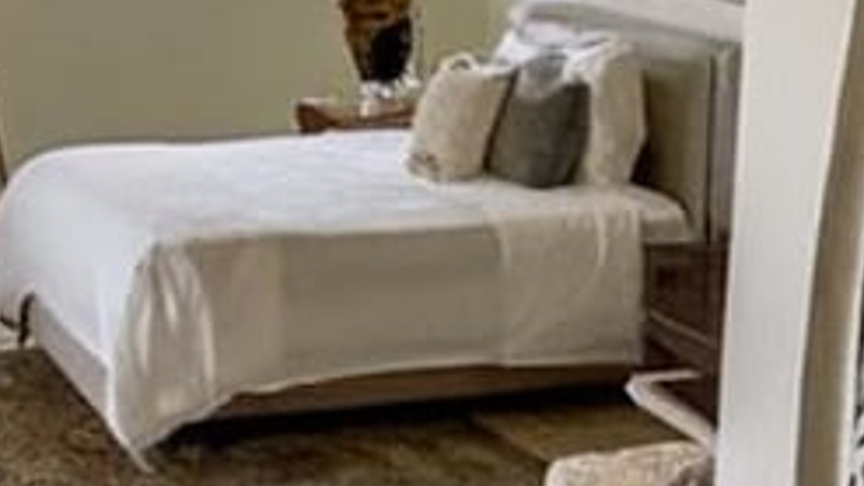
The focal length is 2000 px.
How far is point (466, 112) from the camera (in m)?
5.301
